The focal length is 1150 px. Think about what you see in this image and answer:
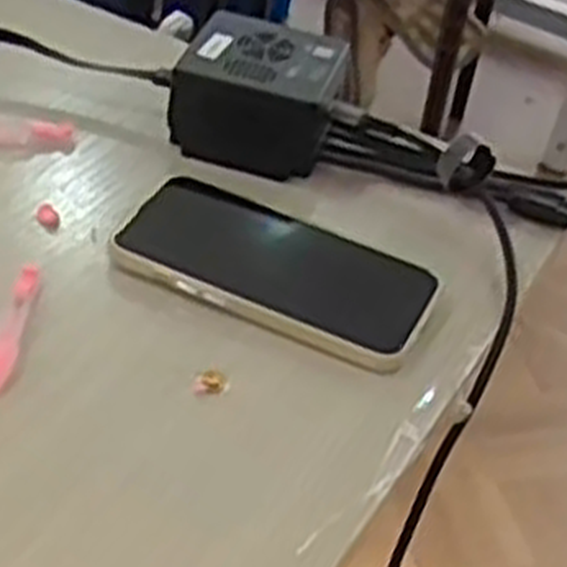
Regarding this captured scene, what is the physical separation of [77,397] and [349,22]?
1.52 metres

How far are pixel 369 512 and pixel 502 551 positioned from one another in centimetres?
97.0

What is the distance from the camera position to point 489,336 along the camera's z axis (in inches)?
20.96

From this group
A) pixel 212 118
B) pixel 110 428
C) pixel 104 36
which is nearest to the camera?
pixel 110 428

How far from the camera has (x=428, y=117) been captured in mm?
1885

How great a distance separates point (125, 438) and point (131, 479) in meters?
0.02

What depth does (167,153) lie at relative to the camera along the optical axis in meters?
0.61

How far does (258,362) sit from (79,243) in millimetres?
111

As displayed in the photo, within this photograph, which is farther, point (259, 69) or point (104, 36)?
point (104, 36)

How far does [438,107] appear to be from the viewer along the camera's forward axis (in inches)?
73.41

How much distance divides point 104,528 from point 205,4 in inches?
57.29

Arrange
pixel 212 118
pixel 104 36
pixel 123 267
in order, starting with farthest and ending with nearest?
pixel 104 36
pixel 212 118
pixel 123 267

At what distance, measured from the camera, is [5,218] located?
54.7 centimetres

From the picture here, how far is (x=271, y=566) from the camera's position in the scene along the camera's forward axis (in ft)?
1.35

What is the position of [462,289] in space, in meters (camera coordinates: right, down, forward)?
(0.086, 0.003, 0.564)

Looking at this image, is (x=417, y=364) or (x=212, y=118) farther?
(x=212, y=118)

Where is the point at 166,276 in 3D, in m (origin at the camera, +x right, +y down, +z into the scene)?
(-0.053, -0.003, 0.519)

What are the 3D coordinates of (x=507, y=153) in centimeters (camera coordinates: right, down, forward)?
(39.1, -22.5, 209.5)

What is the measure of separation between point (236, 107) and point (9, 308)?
0.526 ft

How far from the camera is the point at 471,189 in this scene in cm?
59.2

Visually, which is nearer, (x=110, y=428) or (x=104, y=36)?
(x=110, y=428)

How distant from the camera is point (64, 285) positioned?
20.46 inches

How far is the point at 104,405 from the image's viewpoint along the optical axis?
1.544ft
